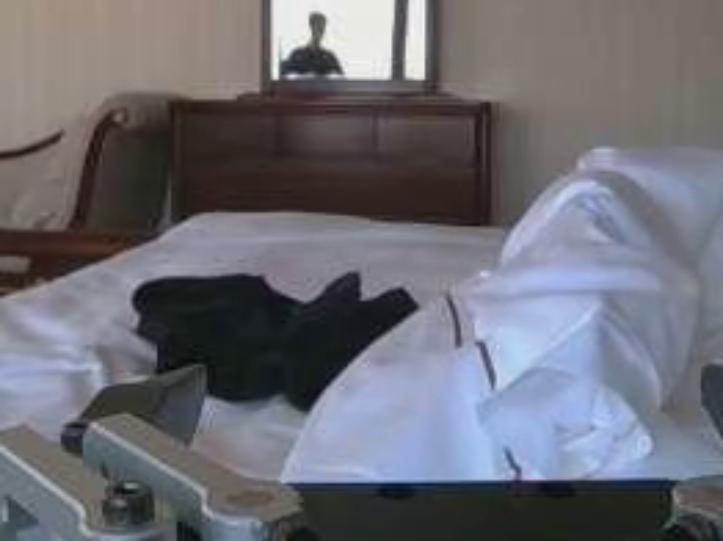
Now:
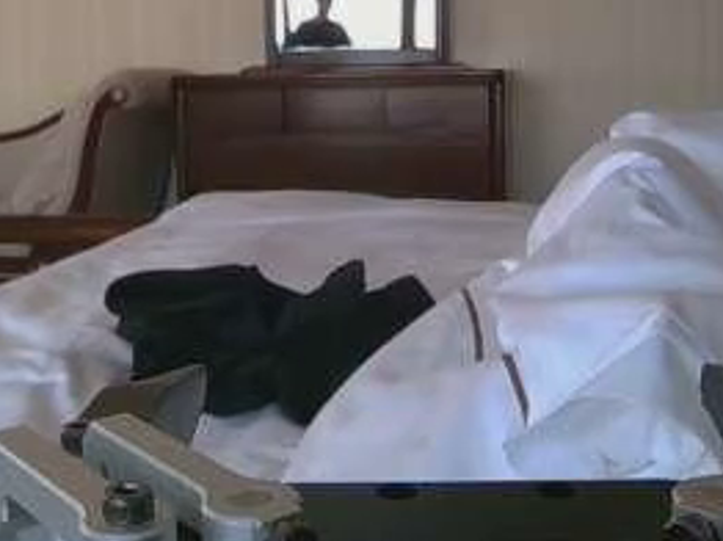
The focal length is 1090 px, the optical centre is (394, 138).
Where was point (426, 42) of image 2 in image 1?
[415, 72]
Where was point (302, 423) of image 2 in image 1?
[303, 414]
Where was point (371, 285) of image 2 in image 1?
[365, 295]
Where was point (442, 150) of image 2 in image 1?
[430, 177]
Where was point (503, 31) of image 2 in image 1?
[491, 65]
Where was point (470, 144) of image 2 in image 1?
[456, 173]
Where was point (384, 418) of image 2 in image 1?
[381, 392]
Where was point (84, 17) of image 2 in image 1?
[85, 41]
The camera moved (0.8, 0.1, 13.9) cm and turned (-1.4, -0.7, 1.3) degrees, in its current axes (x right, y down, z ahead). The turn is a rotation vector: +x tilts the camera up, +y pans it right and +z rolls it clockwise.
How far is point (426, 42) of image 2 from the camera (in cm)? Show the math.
In image 1: (415, 72)
Lens distortion: small
Without the rotation = (415, 72) rotated by (1.4, 0.7, -1.3) degrees = (427, 45)
Parallax in y = 45 - 42 = 3 px, too small to triangulate
Depth by eye: about 409.4 cm
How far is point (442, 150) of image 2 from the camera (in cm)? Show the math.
In image 1: (430, 177)
Lens distortion: small
Without the rotation = (430, 177) rotated by (1.4, 0.7, -1.3) degrees = (444, 149)
Parallax in x = 444 - 442 = 2 px, too small to triangulate
Depth by eye: about 365.9 cm
